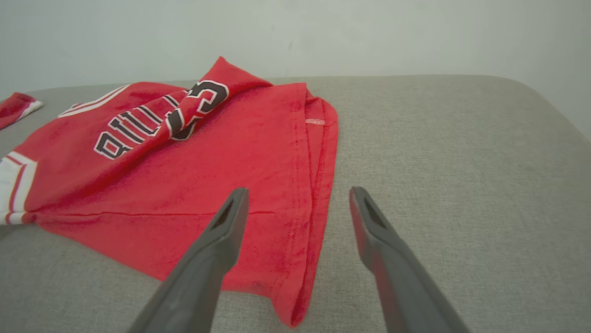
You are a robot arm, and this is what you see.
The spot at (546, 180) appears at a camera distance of 0.239 metres.
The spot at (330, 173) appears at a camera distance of 0.254 metres.
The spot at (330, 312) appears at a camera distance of 0.182 metres.
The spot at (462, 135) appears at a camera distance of 0.288 metres.
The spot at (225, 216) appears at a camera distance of 0.092 metres.
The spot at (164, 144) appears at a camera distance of 0.286 metres.
